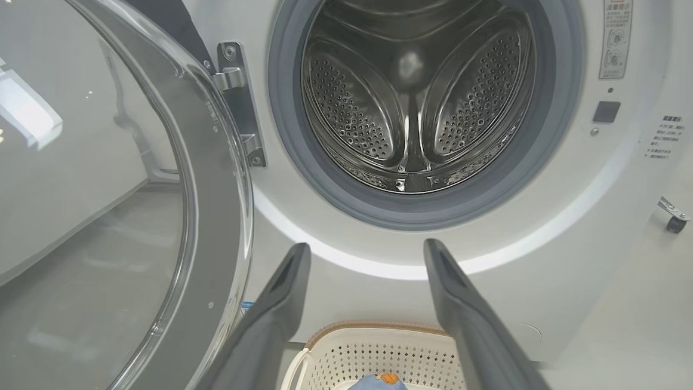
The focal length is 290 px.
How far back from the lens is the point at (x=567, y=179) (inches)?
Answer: Somewhere near 13.1 in.
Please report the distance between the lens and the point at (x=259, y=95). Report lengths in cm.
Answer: 35.2 cm or so.
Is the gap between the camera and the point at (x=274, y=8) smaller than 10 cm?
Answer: no
